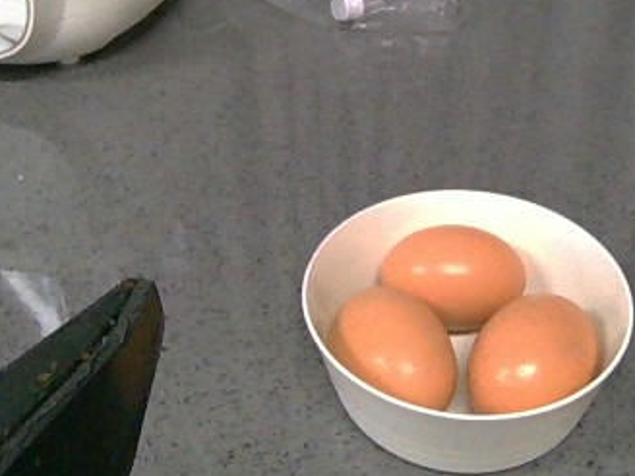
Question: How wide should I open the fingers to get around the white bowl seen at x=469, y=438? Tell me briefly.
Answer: 11.5 cm wide.

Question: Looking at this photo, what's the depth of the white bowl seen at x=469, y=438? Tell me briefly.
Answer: I'd estimate 24.4 cm.

